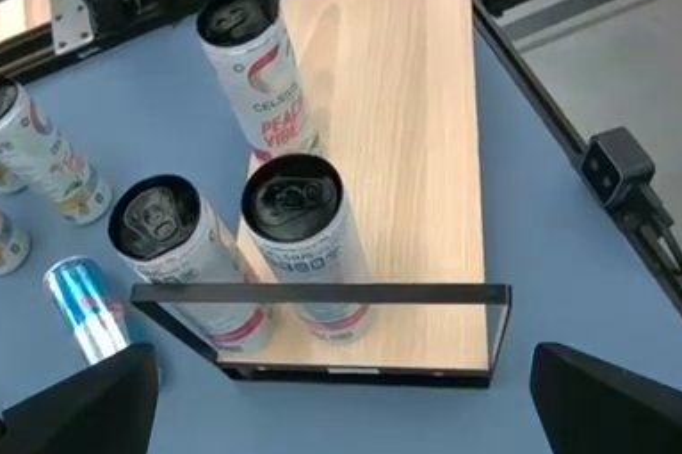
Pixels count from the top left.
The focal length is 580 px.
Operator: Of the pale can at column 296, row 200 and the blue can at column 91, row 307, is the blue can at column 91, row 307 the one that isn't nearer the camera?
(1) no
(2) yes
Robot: (2)
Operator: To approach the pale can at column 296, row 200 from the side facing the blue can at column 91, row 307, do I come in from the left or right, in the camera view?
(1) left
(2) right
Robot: (1)
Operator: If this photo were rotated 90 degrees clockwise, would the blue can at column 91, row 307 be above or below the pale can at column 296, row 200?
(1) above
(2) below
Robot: (1)
